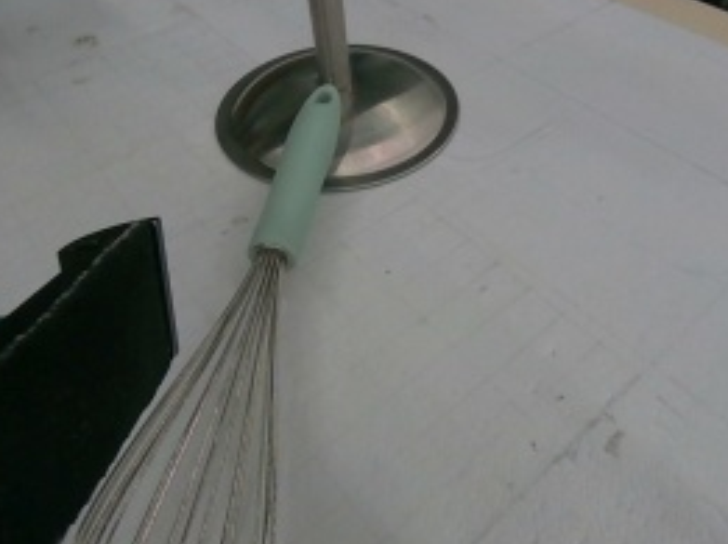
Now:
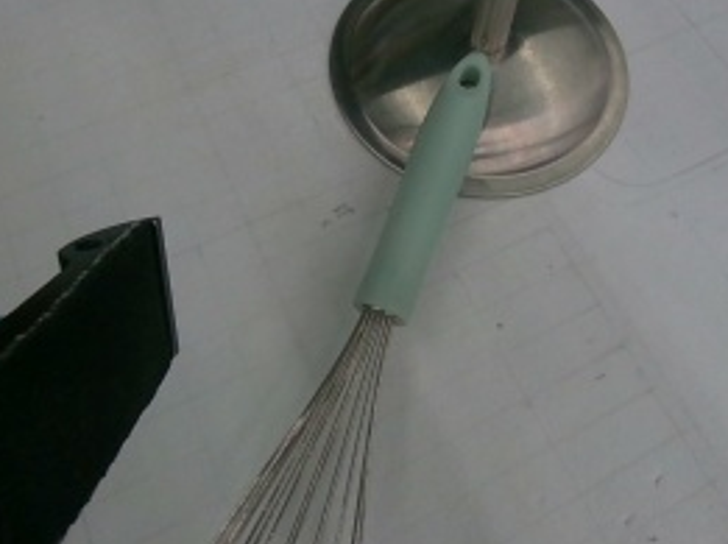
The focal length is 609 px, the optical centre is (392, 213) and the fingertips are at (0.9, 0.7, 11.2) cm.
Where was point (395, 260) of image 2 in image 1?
[280, 207]
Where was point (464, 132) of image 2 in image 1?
[323, 127]
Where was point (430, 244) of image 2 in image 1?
[307, 199]
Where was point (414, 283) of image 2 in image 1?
[299, 222]
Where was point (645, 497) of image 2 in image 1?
[545, 368]
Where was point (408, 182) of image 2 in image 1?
[282, 163]
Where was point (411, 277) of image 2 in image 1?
[294, 220]
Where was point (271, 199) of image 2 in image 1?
[176, 225]
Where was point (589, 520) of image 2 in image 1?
[500, 394]
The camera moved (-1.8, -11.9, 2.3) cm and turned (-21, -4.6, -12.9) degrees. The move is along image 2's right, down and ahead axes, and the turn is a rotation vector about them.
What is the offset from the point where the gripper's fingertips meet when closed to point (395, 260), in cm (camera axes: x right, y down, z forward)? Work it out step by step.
Match in image 1: (280, 207)
Lens distortion: small
Corrected for the turn = (280, 207) rotated by (21, 4.6, 12.9) degrees = (354, -46)
Parallax in y = -46 - 260 = -306 px
Pixels from centre = -46 - 213 = -259 px
Depth = (focal length * move down - pixels from centre * move ahead) / parallax = (609 * (-11.9) - (-259) * 2.3) / (-306) = (-7247.1 - (-595.7)) / (-306) = -6651.4 / (-306) = 21.7 cm
Right of the camera = (x - centre x) * depth / focal length = (395 - 392) * 21.7 / 609 = 0.1 cm
Down from the camera = (y - centre y) * depth / focal length = (260 - 213) * 21.7 / 609 = 1.7 cm
From the fingertips = (right, down, depth) - fingertips = (0.1, 1.7, 21.7) - (0.9, 0.7, 11.2) = (-0.8, 1.0, 10.5) cm
Between the fingers? no
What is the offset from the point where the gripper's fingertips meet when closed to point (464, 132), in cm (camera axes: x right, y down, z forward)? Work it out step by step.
Match in image 1: (323, 127)
Lens distortion: small
Corrected for the turn = (323, 127) rotated by (21, 4.6, 12.9) degrees = (417, -132)
Parallax in y = -132 - 132 = -264 px
Pixels from centre = -132 - 213 = -345 px
Depth = (focal length * move down - pixels from centre * move ahead) / parallax = (609 * (-11.9) - (-345) * 2.3) / (-264) = (-7247.1 - (-793.5)) / (-264) = -6453.6 / (-264) = 24.4 cm
Right of the camera = (x - centre x) * depth / focal length = (464 - 392) * 24.4 / 609 = 2.9 cm
Down from the camera = (y - centre y) * depth / focal length = (132 - 213) * 24.4 / 609 = -3.2 cm
From the fingertips = (right, down, depth) - fingertips = (2.9, -3.2, 24.4) - (0.9, 0.7, 11.2) = (2.0, -3.9, 13.2) cm
Between the fingers? no
